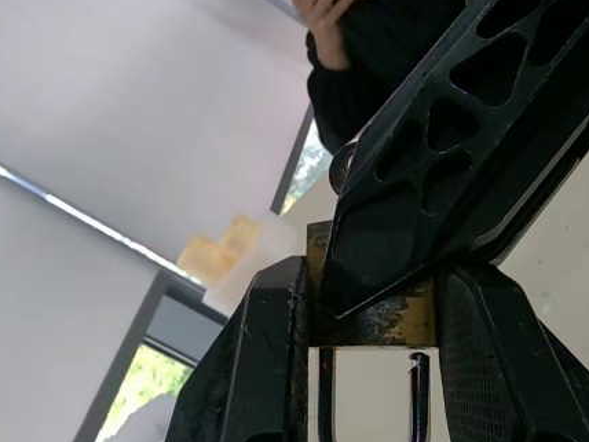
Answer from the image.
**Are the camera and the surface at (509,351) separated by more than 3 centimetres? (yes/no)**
yes

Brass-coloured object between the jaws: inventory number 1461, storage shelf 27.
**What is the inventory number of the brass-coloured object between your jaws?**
1461

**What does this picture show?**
It shows a tilted view from your wrist of black gripper jaws around a worn, brass-coloured block-like object, with a pale room and windows behind.

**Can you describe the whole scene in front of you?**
Your black gripper fills much of the right and lower part of the view, with a worn, brass-coloured object between its jaws and two dark prongs below it. Behind it, the room is tilted and blurry, with pale surfaces and windows showing greenery outside. At the top, part of someone in dark clothing is visible, including a hand.

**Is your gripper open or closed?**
Closed around an object.

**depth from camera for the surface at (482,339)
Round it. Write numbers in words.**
seven centimetres

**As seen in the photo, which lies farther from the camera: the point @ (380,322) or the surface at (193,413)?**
the point @ (380,322)

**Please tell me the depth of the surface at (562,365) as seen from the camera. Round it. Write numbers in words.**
seven centimetres

